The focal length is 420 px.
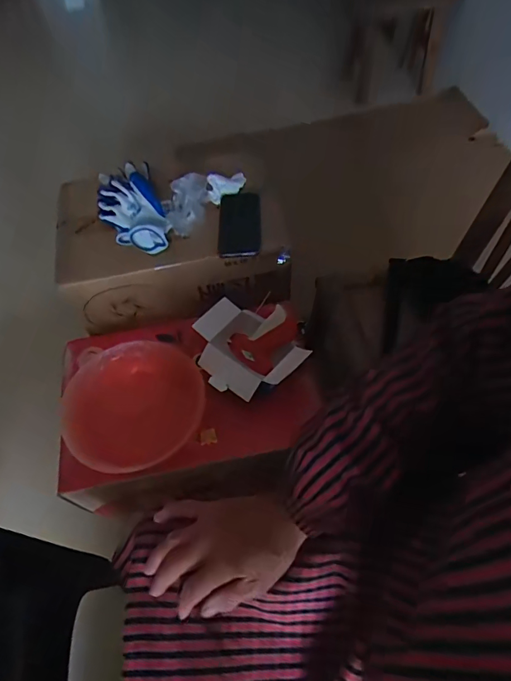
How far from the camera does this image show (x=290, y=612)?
0.405 m

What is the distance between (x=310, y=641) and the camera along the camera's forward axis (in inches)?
16.02

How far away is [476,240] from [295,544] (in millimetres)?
631

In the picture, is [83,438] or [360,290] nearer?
[83,438]

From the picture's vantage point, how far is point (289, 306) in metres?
0.861

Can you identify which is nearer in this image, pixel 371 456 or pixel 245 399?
pixel 371 456

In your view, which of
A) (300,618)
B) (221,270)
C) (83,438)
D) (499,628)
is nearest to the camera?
(499,628)

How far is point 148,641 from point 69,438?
1.258 feet

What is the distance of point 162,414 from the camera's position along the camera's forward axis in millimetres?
716

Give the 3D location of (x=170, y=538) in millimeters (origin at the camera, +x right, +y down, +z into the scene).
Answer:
(-80, 187, 399)

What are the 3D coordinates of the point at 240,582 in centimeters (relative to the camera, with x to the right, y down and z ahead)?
(-1.3, 21.8, 38.0)

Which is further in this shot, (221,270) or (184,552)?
(221,270)

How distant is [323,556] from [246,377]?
1.184 ft

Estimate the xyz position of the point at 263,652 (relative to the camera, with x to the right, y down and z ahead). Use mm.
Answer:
(8, 293, 397)

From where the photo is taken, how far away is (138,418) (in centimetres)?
71.3

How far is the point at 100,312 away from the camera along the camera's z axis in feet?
2.660

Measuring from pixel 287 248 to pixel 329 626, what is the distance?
57.7 centimetres

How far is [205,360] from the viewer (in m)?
0.759

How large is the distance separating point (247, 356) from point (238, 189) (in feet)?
1.061

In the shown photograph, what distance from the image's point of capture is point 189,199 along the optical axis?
2.525 ft

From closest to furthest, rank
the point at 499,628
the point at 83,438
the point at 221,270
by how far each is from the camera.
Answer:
the point at 499,628 → the point at 83,438 → the point at 221,270

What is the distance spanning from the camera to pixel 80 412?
70.4 centimetres

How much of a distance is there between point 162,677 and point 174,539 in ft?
0.371
